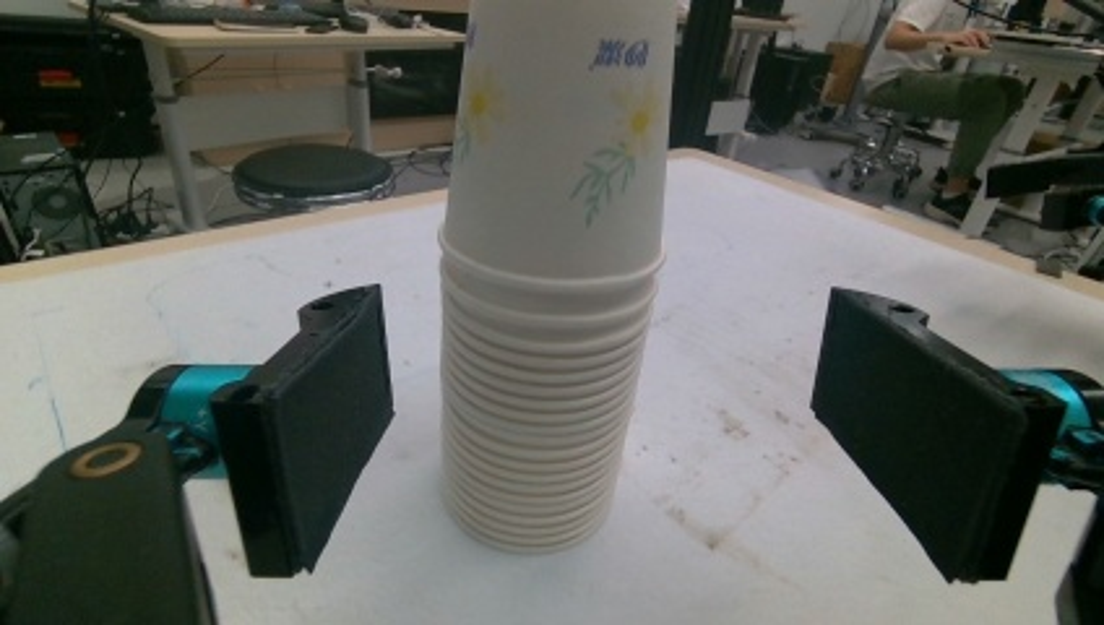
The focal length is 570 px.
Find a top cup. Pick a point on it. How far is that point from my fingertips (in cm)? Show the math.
Where the fingertips would meet: at (604, 343), depth: about 11.2 cm
Top cup: at (553, 217), depth: about 14.8 cm
Ahead = object depth - fingertip depth = 14.8 - 11.2 = 3.6 cm
Right of the fingertips: about -1.0 cm
Down from the fingertips: about -3.1 cm
Straight-line distance = sqrt(ahead^2 + right^2 + down^2) = sqrt(3.6^2 + (-1.0)^2 + (-3.1)^2) = 4.9 cm
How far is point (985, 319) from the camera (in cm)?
42.2
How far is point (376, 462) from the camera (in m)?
0.240
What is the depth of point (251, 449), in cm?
6.6
